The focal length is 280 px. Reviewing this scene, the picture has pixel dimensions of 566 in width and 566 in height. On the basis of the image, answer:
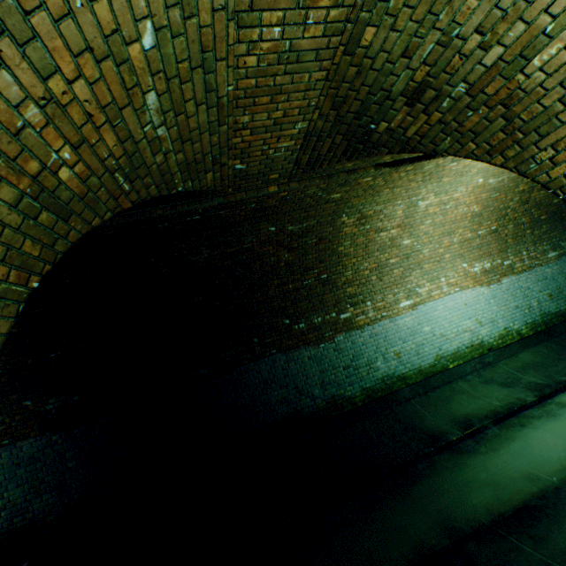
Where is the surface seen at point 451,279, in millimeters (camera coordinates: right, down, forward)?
(4353, -80, 7312)

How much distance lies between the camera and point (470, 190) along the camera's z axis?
21.6 feet

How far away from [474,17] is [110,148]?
2620mm

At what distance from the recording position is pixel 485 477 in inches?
161

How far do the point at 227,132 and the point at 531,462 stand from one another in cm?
590

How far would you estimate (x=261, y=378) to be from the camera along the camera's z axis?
6.02 meters

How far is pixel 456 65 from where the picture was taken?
7.31ft

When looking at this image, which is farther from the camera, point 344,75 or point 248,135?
point 248,135

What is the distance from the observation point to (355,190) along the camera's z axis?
15.9ft

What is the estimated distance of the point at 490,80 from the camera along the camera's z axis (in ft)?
7.36

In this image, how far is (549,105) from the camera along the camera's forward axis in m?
2.18

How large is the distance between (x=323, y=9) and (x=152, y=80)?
1209mm

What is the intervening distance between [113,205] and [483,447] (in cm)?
628

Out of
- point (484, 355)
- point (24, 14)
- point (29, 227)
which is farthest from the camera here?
point (484, 355)

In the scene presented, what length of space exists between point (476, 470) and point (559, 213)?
7999 mm

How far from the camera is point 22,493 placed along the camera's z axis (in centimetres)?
494

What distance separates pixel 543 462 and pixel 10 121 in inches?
257

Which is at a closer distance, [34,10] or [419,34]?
[34,10]

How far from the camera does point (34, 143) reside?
1.42 metres

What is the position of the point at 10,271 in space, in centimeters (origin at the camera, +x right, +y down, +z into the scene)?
(-149, -6, 155)

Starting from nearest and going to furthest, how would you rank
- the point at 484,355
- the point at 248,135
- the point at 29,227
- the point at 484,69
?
the point at 29,227, the point at 484,69, the point at 248,135, the point at 484,355

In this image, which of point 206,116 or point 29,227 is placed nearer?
point 29,227

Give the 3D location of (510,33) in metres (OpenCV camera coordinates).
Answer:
(1.57, -1.72, 1.95)
